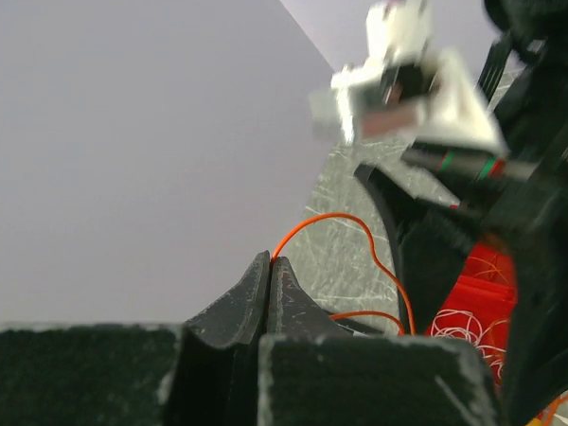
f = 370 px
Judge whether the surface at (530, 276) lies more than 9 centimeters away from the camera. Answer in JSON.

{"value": true}

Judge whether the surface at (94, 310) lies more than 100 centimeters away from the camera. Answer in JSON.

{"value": false}

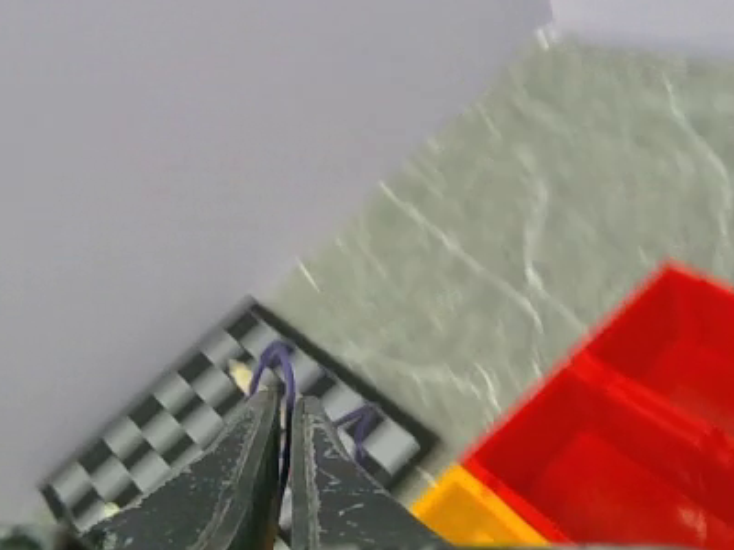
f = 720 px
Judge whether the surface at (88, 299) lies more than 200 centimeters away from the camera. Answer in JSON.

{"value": false}

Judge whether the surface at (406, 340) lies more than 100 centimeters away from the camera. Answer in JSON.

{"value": false}

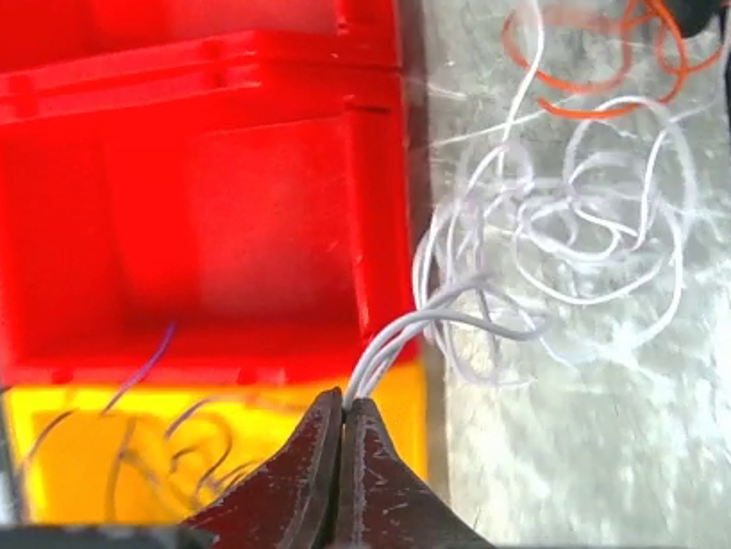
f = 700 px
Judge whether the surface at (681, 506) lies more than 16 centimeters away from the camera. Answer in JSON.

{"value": true}

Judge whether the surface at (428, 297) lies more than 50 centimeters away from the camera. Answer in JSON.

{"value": false}

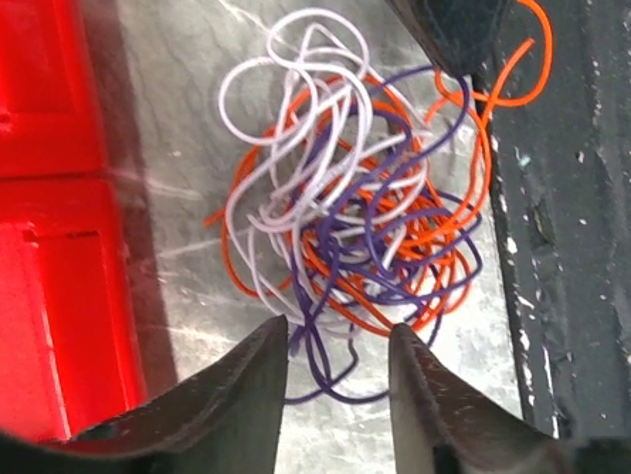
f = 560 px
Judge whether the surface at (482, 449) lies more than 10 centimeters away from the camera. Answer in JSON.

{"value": false}

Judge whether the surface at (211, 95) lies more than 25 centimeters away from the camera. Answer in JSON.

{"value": false}

